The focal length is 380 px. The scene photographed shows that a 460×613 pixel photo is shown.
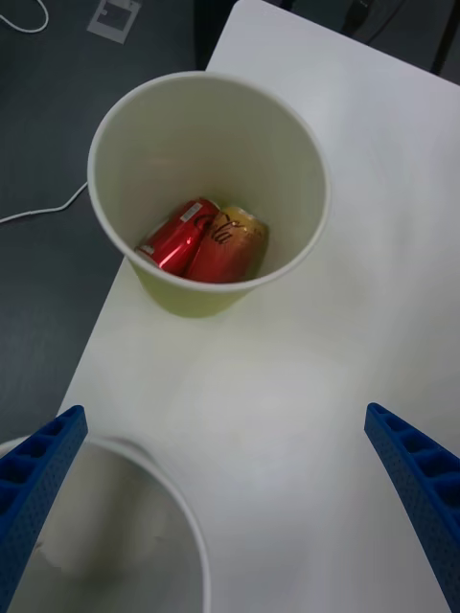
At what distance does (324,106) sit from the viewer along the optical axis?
2.145 ft

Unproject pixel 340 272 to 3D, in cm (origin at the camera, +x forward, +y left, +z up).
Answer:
(58.4, -17.4, 5.6)

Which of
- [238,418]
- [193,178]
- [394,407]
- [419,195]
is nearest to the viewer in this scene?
[193,178]

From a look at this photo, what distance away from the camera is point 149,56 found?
1559mm

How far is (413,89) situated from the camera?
27.57 inches

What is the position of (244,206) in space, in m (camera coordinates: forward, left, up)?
(0.488, -0.021, 0.133)

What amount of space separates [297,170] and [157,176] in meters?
0.163

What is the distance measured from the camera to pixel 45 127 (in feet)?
4.622

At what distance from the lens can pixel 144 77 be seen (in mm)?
1530

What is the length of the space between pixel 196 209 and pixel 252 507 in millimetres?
391

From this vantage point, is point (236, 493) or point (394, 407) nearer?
point (236, 493)

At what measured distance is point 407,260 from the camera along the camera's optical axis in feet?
1.999

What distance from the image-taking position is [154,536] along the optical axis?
44.0 cm

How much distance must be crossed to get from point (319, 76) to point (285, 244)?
1.436 feet

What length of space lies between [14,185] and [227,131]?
1.239 m

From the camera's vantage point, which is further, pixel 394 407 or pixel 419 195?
pixel 419 195

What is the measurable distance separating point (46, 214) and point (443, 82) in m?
1.224

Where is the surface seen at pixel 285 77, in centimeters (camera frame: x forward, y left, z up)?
(65.5, -9.9, 40.6)

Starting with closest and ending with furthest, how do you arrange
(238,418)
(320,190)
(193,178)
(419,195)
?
(320,190) → (193,178) → (238,418) → (419,195)

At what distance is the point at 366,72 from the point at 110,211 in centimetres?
61.6

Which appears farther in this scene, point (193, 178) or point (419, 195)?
point (419, 195)

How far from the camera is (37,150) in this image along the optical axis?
138.1cm

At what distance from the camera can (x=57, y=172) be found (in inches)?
53.96
